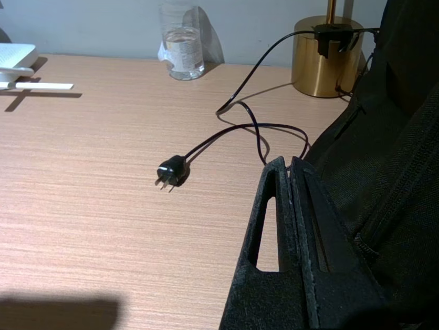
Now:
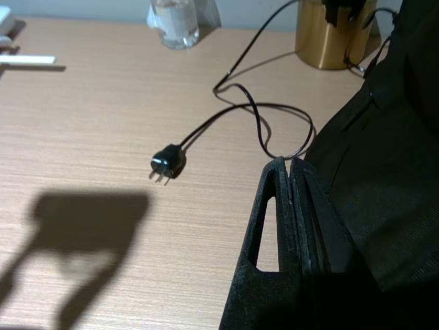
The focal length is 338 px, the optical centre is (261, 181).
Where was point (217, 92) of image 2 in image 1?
[220, 114]
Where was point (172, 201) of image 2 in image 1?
[176, 205]
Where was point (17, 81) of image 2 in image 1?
[36, 105]
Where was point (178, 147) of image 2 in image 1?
[183, 158]
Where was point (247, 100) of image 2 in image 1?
[247, 120]
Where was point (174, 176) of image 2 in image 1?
[178, 184]
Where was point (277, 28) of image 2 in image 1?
[275, 64]
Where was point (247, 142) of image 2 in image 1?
[247, 156]
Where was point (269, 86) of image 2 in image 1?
[267, 111]
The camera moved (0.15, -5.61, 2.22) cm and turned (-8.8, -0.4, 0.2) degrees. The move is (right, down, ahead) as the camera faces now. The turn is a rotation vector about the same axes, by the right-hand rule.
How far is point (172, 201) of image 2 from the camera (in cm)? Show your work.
In image 1: (176, 205)
Lens distortion: small
With the camera's turn undone = (176, 205) rotated by (8.8, 0.4, -0.2) degrees = (178, 153)
Shift in y = 153 − 201 = -48 px
Pixels from centre = 153 − 181 = -28 px
Depth = (focal length × move down − pixels from centre × move ahead) / shift = (338 × (-5.61) − (-28) × 2.22) / (-48) = (-1896.18 − (-62.16)) / (-48) = -1834.02 / (-48) = 38.2 cm
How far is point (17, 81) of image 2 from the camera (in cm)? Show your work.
In image 1: (36, 105)
Lens distortion: too large to triangulate
Estimated depth ≈ 50.8 cm
